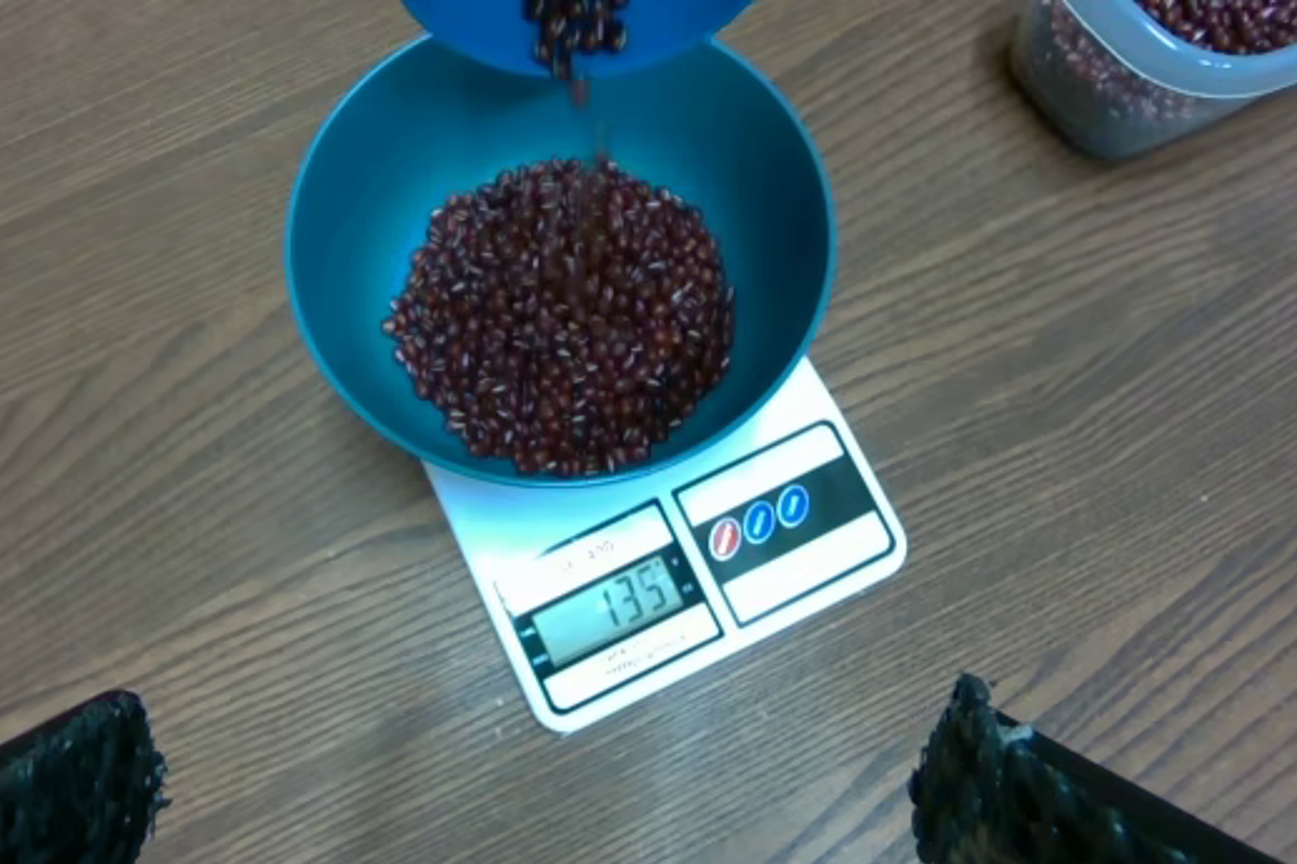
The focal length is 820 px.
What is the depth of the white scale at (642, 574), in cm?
31.0
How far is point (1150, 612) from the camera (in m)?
0.306
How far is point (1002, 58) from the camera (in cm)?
38.2
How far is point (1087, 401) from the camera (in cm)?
33.0
